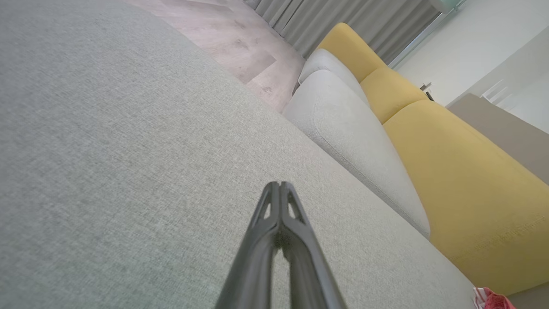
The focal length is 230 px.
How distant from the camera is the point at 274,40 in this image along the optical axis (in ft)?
8.97

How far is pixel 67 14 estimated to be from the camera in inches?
8.74

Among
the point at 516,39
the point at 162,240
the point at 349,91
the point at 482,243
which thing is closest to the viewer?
the point at 162,240

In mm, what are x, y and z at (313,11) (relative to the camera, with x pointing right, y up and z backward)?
(511, 1892, -3136)

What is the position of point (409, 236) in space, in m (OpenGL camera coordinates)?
(0.238, -0.144, -0.391)

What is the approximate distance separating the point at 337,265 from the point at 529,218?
751 mm

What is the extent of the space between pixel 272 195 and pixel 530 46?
2196mm

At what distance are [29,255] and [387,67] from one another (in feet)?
9.16

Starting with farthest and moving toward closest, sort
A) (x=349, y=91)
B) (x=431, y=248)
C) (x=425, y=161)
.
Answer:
(x=349, y=91), (x=425, y=161), (x=431, y=248)

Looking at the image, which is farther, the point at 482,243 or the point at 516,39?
the point at 516,39

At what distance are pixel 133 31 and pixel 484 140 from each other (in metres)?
1.21

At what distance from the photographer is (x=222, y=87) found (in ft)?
1.04

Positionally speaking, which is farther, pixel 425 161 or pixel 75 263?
pixel 425 161

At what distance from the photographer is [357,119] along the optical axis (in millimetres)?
890

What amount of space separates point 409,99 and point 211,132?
5.520 feet

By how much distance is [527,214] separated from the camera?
1.943ft

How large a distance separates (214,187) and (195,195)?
0.02 meters

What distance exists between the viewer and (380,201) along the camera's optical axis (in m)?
0.43

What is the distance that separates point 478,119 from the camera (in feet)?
4.42

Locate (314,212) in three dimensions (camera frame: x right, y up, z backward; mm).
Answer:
(42, -62, -244)

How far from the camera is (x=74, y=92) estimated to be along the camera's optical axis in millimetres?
162

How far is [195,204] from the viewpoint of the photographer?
16.1cm

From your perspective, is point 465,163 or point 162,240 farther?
point 465,163
